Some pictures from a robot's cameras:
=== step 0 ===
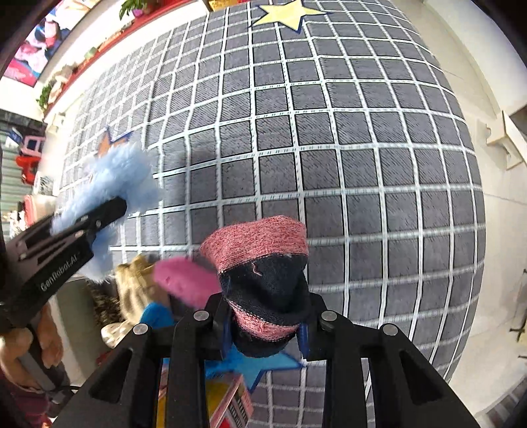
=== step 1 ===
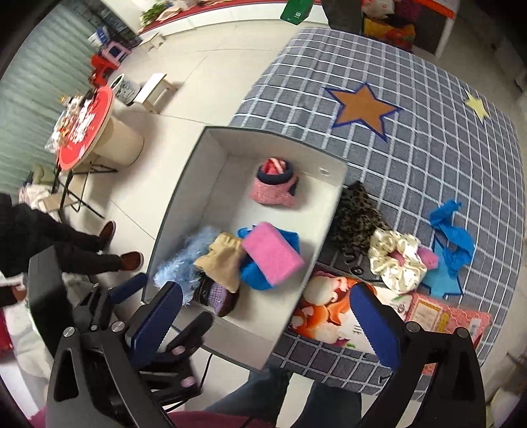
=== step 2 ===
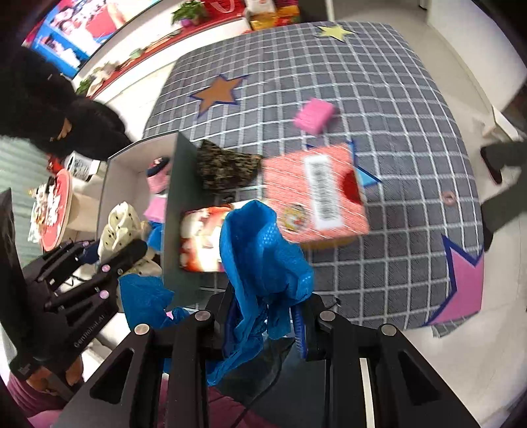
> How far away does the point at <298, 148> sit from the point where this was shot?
32.1 cm.
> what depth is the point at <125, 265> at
13.8 cm.
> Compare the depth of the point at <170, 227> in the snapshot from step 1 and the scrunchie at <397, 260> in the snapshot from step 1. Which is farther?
The point at <170, 227> in the snapshot from step 1.
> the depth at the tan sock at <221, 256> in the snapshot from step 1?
25.6 cm.
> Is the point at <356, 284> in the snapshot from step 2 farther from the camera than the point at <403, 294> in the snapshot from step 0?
Yep.
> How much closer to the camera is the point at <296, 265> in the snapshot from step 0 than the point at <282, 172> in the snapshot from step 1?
19.4 cm.
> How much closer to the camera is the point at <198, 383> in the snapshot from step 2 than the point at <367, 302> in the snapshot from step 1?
4.2 cm.
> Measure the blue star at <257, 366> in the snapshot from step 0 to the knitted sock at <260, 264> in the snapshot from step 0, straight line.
18.3 cm.
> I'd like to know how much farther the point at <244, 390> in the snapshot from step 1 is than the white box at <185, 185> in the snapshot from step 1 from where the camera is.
7.5 cm.
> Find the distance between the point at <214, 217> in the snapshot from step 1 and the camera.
33.7 cm.
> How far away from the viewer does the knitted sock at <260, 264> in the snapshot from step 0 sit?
8.6 cm.
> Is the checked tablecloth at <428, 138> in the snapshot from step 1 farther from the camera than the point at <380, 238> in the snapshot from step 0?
Yep.
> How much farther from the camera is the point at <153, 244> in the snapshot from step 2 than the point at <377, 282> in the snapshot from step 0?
13.0 cm.
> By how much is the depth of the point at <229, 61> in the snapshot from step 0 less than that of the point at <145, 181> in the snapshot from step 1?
89.9 cm.
